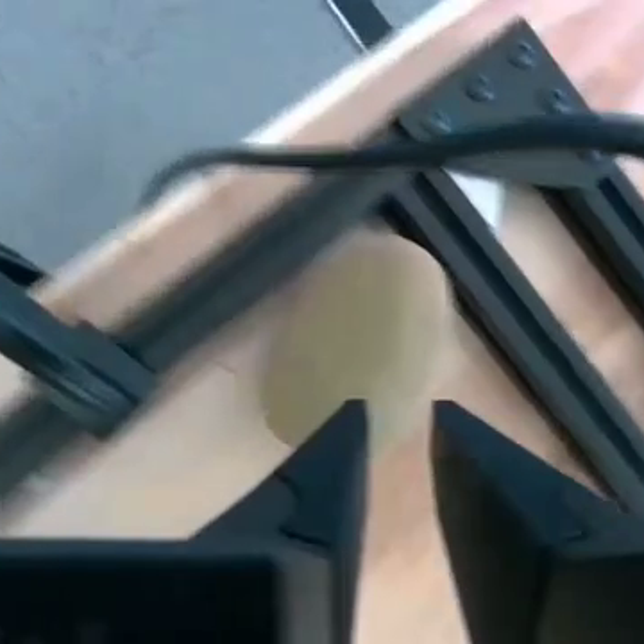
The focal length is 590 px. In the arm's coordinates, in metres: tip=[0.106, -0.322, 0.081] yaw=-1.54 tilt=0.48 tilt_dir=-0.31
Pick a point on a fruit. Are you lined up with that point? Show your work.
Fruit: at (346, 349)
Going straight down, the gripper lands at: (331, 401)
Error right in the image ~ 0.001 m
Error up in the image ~ 0.017 m
Image right, in the arm's axes = (cos(yaw), sin(yaw)) = (cos(-1.54), sin(-1.54)) = (0.031, -1.000)
Image up, in the arm's axes = (-sin(yaw), cos(yaw)) = (1.000, 0.031)
Move = error right * image right + error up * image up = 0.001 * (0.031, -1.000) + 0.017 * (1.000, 0.031) = (0.017, 0.000) m
Goal = tip + move = (0.106, -0.322) + (0.017, 0.000) = (0.123, -0.322) m
Length of the move = sqrt(0.017**2 + 0.000**2) = 0.017 m
Lined up (within 0.02 m)? 0.017 < 0.02, so yes
